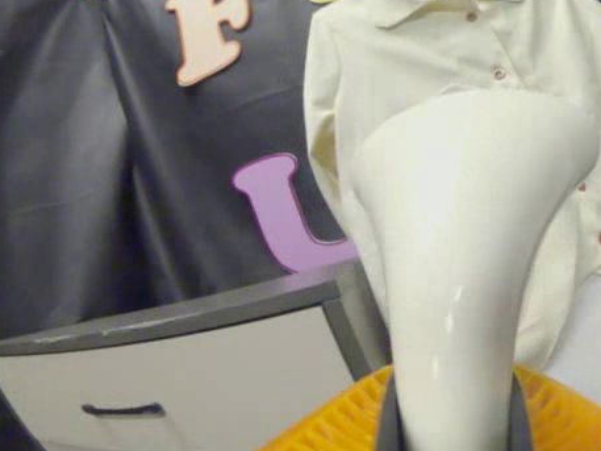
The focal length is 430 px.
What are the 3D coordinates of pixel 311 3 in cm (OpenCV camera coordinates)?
(-1.5, -54.9, 83.9)

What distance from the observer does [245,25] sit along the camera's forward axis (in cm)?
86.7

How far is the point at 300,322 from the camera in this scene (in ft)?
1.08

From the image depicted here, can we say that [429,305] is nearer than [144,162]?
Yes

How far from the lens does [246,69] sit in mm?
851

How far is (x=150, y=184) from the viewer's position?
2.742ft

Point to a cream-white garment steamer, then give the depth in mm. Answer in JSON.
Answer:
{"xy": [468, 247], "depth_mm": 110}

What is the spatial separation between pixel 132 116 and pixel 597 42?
866mm

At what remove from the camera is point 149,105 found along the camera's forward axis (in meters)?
0.85

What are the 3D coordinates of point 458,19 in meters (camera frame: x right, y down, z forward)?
(0.179, -0.298, 0.455)

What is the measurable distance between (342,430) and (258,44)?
90.4 centimetres

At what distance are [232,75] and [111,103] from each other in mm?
283

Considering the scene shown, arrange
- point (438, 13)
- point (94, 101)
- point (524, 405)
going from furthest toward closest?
point (94, 101) > point (438, 13) > point (524, 405)

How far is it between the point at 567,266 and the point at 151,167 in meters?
0.76

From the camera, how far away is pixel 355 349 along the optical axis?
323 mm

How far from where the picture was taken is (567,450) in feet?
0.24

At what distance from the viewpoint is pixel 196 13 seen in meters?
0.90

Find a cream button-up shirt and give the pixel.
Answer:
(529,90)

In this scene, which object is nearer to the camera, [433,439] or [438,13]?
[433,439]

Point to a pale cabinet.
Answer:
[186,379]
